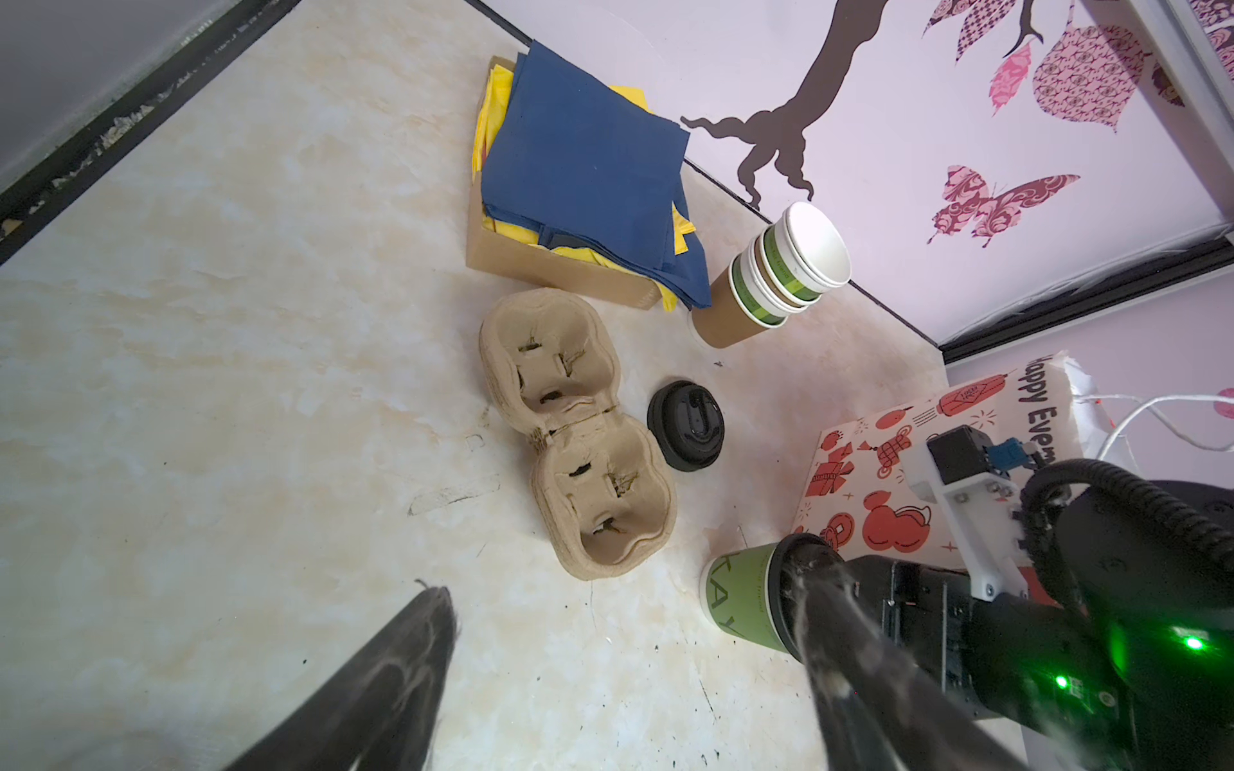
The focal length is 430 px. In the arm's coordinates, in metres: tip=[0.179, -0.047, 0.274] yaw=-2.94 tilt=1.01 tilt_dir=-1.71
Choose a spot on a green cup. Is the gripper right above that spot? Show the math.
Green cup: at (737, 595)
Going straight down, the gripper lands at: (441, 601)
Offset right in the picture: about 0.227 m
Offset up in the picture: about 0.002 m
Picture right, in the arm's axes = (cos(yaw), sin(yaw)) = (cos(-2.94), sin(-2.94)) = (-0.980, -0.200)
Picture up, in the arm's axes = (-sin(yaw), cos(yaw)) = (0.200, -0.980)
Move = offset right * picture right + offset up * picture up = 0.227 * (-0.980, -0.200) + 0.002 * (0.200, -0.980) = (-0.222, -0.047) m
Target = tip + move = (0.179, -0.047) + (-0.222, -0.047) = (-0.043, -0.094) m
Length of the move = sqrt((-0.222)^2 + (-0.047)^2) = 0.227 m
Lined up (within 0.02 m)? 0.227 >= 0.02, so no
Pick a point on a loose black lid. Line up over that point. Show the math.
Loose black lid: at (686, 425)
Going straight down, the gripper lands at: (441, 601)
Offset right in the picture: about 0.203 m
Offset up in the picture: about 0.146 m
Picture right, in the arm's axes = (cos(yaw), sin(yaw)) = (cos(-2.94), sin(-2.94)) = (-0.980, -0.200)
Picture up, in the arm's axes = (-sin(yaw), cos(yaw)) = (0.200, -0.980)
Move = offset right * picture right + offset up * picture up = 0.203 * (-0.980, -0.200) + 0.146 * (0.200, -0.980) = (-0.170, -0.184) m
Target = tip + move = (0.179, -0.047) + (-0.170, -0.184) = (0.009, -0.231) m
Length of the move = sqrt((-0.170)^2 + (-0.184)^2) = 0.251 m
Already lined up (within 0.02 m)? 0.251 >= 0.02, so no
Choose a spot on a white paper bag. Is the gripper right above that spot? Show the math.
White paper bag: at (862, 485)
Going straight down, the gripper lands at: (441, 601)
Offset right in the picture: about 0.380 m
Offset up in the picture: about 0.096 m
Picture right, in the arm's axes = (cos(yaw), sin(yaw)) = (cos(-2.94), sin(-2.94)) = (-0.980, -0.200)
Picture up, in the arm's axes = (-sin(yaw), cos(yaw)) = (0.200, -0.980)
Move = offset right * picture right + offset up * picture up = 0.380 * (-0.980, -0.200) + 0.096 * (0.200, -0.980) = (-0.353, -0.170) m
Target = tip + move = (0.179, -0.047) + (-0.353, -0.170) = (-0.174, -0.217) m
Length of the move = sqrt((-0.353)^2 + (-0.170)^2) = 0.392 m
Lined up (within 0.02 m)? 0.392 >= 0.02, so no
